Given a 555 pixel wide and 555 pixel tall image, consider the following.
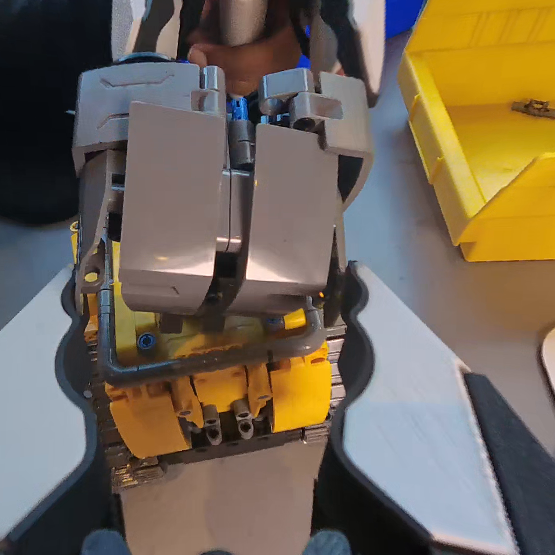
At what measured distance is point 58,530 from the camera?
0.060 m

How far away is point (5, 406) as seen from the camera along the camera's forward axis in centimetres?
7.3

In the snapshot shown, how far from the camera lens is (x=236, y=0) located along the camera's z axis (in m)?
0.221

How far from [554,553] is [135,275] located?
0.297 ft

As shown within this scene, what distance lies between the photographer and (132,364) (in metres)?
0.156

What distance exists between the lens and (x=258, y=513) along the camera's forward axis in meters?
0.225

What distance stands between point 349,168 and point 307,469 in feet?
0.581

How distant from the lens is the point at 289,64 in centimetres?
24.7

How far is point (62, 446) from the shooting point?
6.7 centimetres

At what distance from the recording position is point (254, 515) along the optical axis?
224 millimetres

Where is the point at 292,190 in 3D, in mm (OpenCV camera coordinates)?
(3, -22, 115)

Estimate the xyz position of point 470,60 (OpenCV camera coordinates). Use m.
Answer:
(0.161, -0.185, 0.415)

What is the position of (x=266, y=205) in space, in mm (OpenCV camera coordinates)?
(-4, -18, 112)

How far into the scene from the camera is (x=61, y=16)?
0.308m
